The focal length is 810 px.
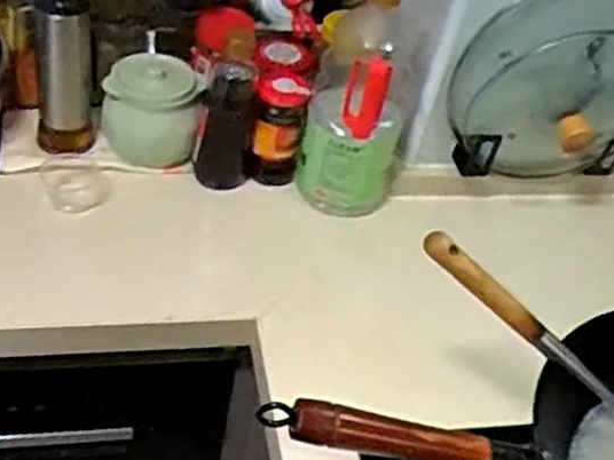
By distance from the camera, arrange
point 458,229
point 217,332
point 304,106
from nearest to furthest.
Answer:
point 217,332 → point 304,106 → point 458,229

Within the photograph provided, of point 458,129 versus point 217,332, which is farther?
point 458,129

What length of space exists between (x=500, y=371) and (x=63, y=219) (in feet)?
1.685

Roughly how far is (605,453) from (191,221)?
54.0cm

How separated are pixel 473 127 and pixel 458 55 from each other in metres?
0.101

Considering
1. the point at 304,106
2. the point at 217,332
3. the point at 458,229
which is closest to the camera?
the point at 217,332

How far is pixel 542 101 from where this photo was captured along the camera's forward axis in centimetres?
98.1

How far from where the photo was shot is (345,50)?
0.902m

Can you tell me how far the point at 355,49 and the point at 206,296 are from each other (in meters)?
0.334

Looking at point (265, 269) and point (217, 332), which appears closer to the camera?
point (217, 332)

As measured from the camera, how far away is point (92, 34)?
3.584 feet

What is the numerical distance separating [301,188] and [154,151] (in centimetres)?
19.8

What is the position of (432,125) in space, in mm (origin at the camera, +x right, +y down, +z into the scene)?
(155, -130, 1012)

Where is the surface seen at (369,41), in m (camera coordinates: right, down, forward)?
(0.068, -0.205, 0.888)

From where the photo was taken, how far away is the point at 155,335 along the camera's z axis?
0.849 metres

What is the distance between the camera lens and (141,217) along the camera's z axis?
3.246 ft

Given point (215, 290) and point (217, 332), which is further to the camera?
point (215, 290)

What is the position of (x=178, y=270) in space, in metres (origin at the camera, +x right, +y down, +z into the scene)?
(-0.156, 0.049, 0.980)

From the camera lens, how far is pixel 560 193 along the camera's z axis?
1.093m

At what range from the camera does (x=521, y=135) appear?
1010mm

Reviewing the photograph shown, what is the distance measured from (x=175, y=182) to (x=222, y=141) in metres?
0.078

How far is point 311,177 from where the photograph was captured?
990mm

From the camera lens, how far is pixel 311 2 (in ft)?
3.580
